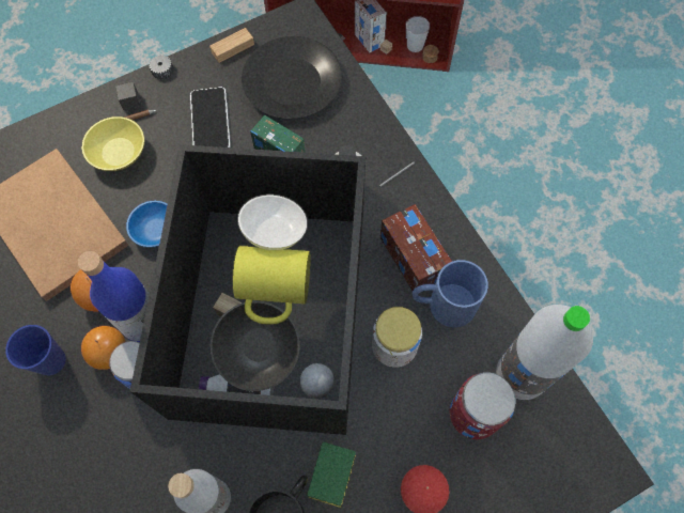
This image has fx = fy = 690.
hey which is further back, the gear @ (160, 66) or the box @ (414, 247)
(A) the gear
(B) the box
A
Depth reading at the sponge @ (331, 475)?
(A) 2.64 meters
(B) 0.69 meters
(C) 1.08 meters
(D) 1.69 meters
C
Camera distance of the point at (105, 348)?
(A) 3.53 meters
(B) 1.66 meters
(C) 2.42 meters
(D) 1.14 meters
D
